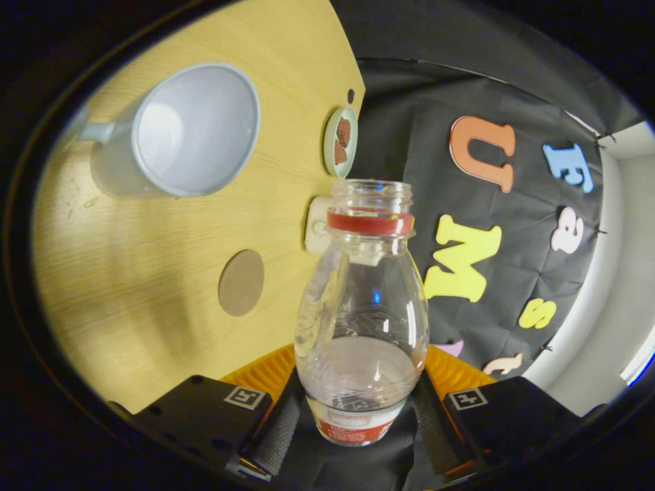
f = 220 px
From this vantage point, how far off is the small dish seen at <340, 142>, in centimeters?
49.8 cm

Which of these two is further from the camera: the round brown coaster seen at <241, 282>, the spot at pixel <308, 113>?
The spot at pixel <308, 113>

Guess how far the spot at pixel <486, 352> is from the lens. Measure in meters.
0.794 m

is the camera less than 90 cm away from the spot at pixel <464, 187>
Yes

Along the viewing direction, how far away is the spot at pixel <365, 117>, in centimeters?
69.8 cm

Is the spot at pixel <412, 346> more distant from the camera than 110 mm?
No

